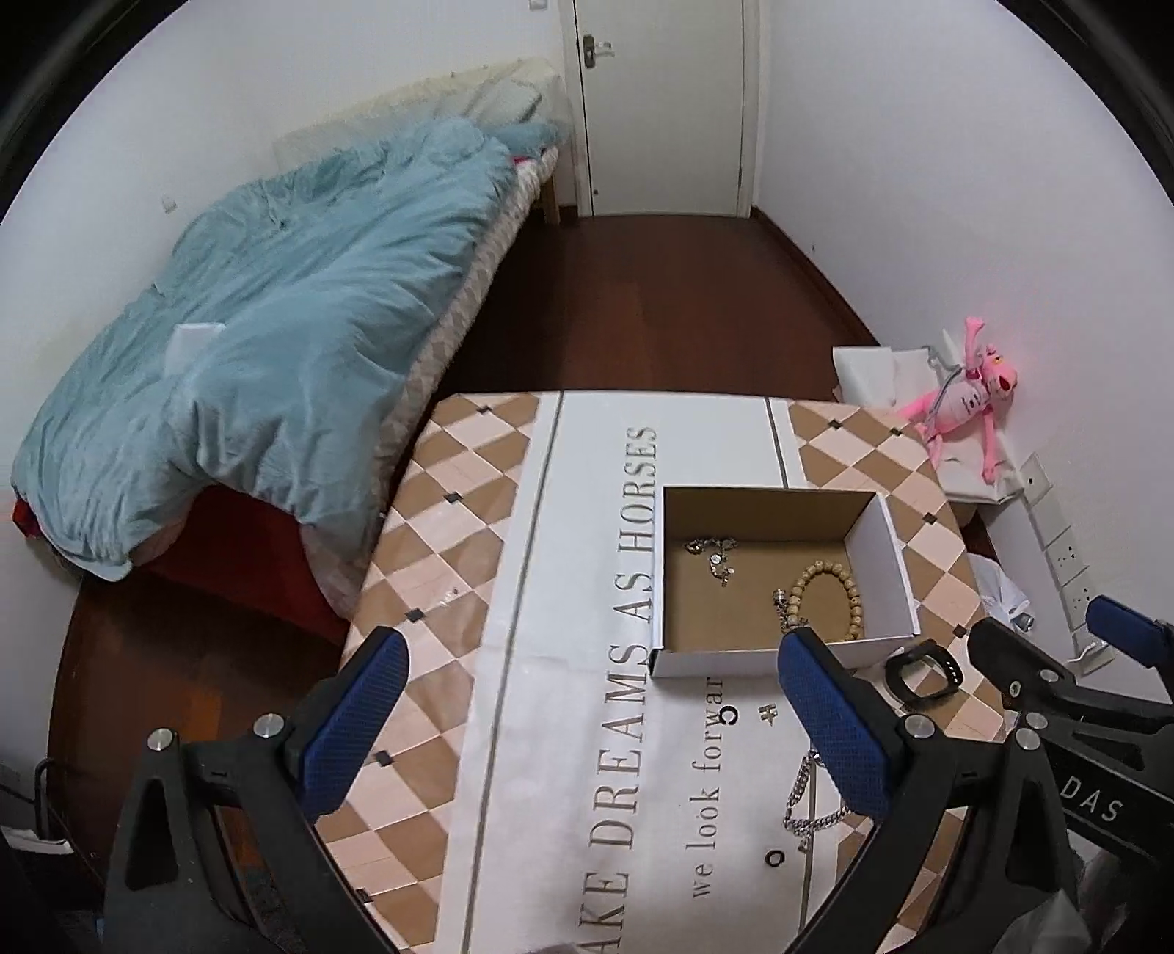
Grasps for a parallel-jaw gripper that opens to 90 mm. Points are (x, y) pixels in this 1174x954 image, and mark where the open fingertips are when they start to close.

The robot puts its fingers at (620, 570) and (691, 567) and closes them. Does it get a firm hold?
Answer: Yes

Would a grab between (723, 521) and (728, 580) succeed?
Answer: No

